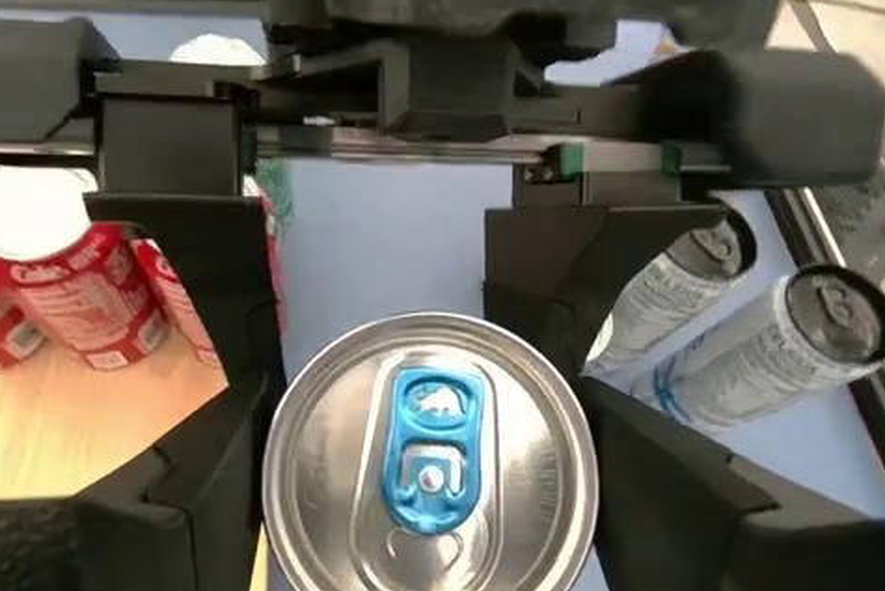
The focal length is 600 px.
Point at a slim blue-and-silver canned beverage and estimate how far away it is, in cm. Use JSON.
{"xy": [811, 336], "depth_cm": 27.8}
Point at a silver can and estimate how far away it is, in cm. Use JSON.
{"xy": [690, 276], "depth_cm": 28.8}
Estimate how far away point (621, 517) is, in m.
0.08
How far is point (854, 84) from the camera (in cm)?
12.1
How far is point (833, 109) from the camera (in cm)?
12.0
